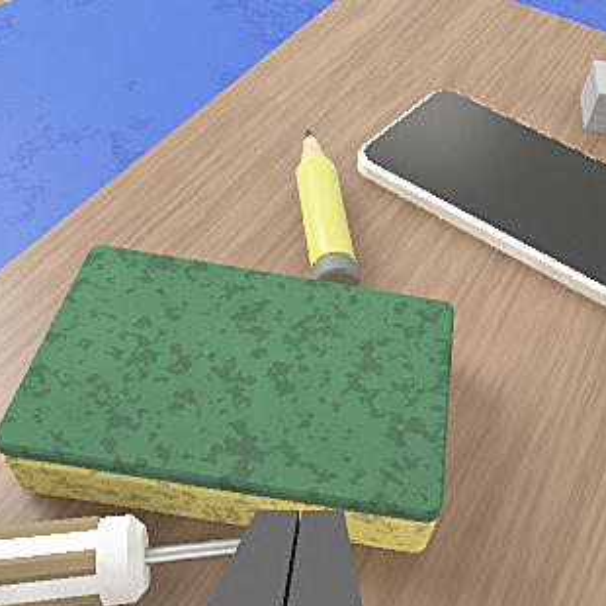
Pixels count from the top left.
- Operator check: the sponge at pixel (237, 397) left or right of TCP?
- Left.
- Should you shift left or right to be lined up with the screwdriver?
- Left.
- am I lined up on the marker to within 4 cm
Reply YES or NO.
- YES.
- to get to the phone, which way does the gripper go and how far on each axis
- Right by 9.0 cm / up by 1.1 cm / forward by 18.3 cm.
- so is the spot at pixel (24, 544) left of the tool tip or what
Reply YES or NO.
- YES.
